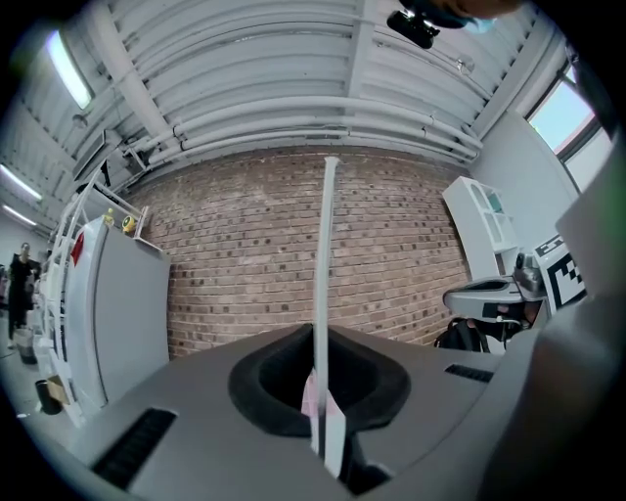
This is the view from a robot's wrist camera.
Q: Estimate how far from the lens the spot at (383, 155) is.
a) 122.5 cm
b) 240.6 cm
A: a) 122.5 cm
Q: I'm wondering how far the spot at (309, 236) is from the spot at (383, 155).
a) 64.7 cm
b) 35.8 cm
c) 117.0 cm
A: c) 117.0 cm
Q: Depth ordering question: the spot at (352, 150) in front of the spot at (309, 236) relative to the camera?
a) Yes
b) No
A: b) No
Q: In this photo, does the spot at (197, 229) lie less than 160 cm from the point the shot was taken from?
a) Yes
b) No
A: a) Yes
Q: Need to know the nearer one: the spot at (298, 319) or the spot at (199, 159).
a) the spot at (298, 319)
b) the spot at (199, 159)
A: a) the spot at (298, 319)
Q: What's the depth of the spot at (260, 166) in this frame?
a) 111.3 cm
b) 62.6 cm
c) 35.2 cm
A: a) 111.3 cm
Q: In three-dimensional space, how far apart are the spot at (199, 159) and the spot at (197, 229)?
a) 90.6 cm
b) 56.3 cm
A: a) 90.6 cm
